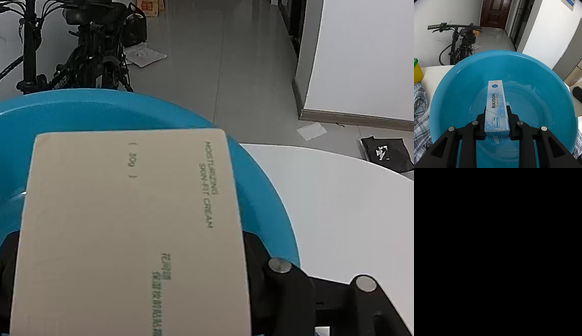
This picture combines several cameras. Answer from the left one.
- Let me know the depth of the beige cream box at pixel (131,241).
Options: 0.04 metres | 0.08 metres
- 0.08 metres
- Let me know the depth of the counter at pixel (385,241).
Options: 0.29 metres | 0.21 metres
- 0.29 metres
- Let me know the depth of the spot at (341,218).
Options: 0.14 metres | 0.31 metres | 0.21 metres | 0.10 metres
- 0.31 metres
- Let me know the depth of the spot at (299,136).
Options: 2.82 metres | 1.51 metres
- 1.51 metres
- Let me know the depth of the spot at (132,85).
Options: 0.74 metres | 2.66 metres | 1.73 metres | 1.13 metres
- 1.73 metres
- Let me know the depth of the spot at (269,115).
Options: 2.95 metres | 10.02 metres | 5.43 metres | 1.60 metres
- 1.60 metres
- farther from camera: the spot at (344,102) than the spot at (282,37)?
Options: No | Yes
- No
